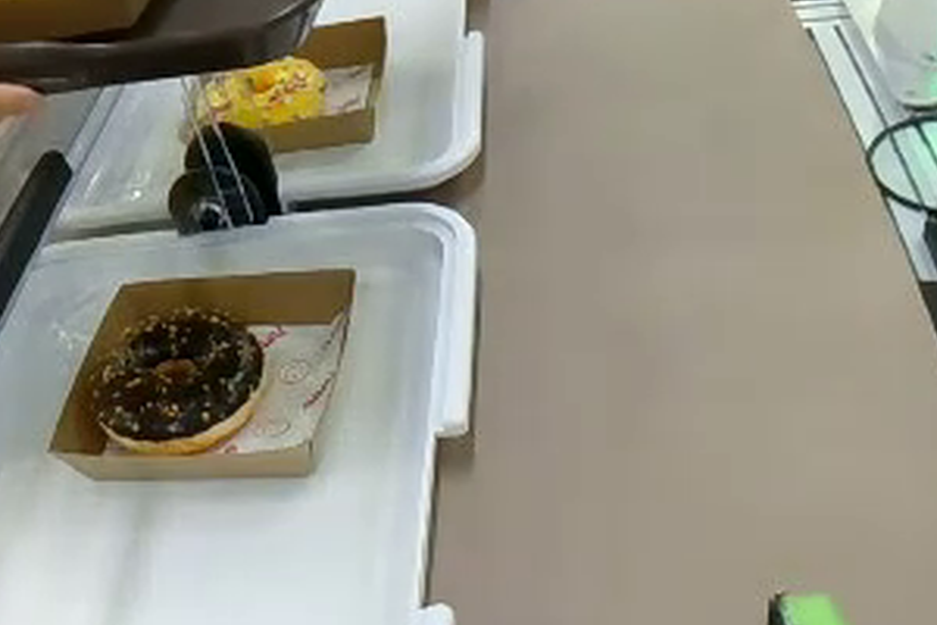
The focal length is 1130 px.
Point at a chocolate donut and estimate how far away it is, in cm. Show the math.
Pixel: (179, 389)
Endpoints: (95, 382), (263, 382)
Span in the image = 263 − 95 = 168 px
Physical span ≈ 9.0 cm
Distance from the camera = focal length × physical span / span in the image = 1130 × 9.0 / 168 = 60.5 cm
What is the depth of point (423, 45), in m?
0.84
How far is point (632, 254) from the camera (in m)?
0.63
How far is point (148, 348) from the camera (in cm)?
59.8
